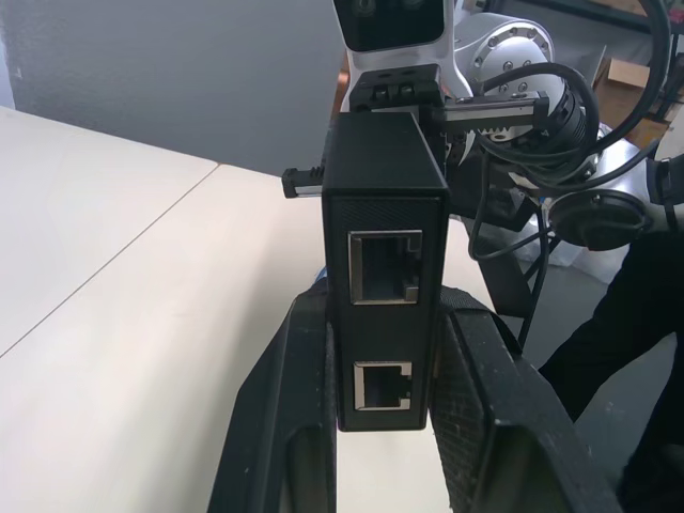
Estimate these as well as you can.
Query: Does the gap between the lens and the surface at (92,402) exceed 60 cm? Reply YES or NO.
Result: NO
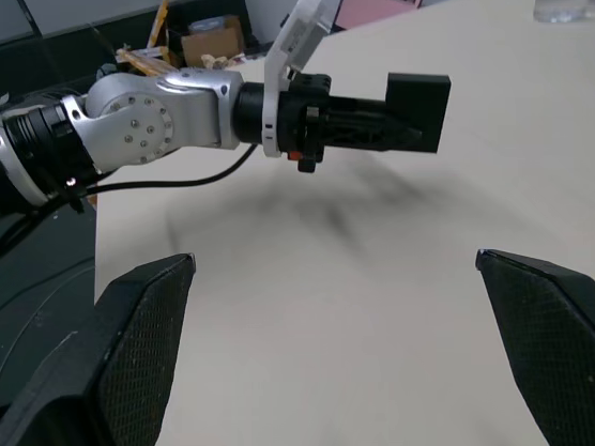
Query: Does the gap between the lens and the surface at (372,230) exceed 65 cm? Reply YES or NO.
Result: NO
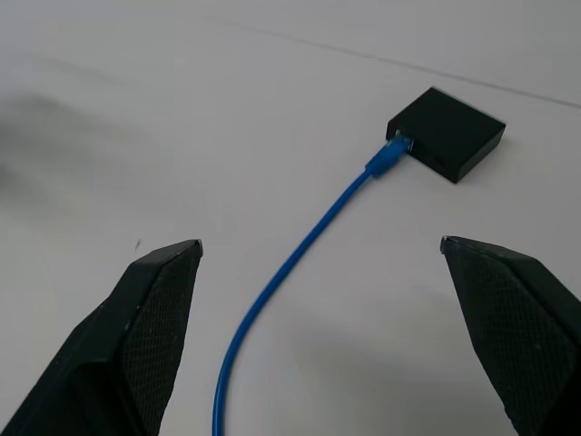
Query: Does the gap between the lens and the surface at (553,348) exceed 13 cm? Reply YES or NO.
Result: NO
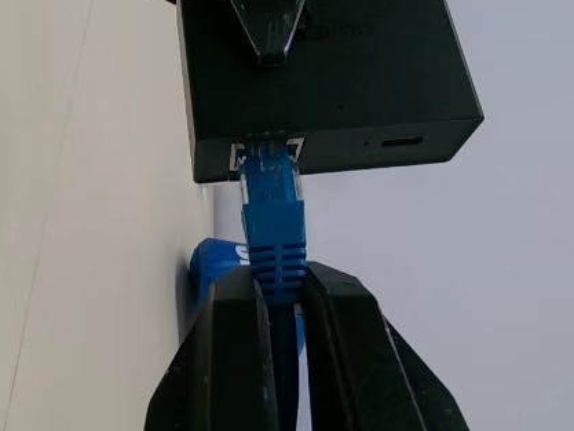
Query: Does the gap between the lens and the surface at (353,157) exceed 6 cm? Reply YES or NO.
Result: YES
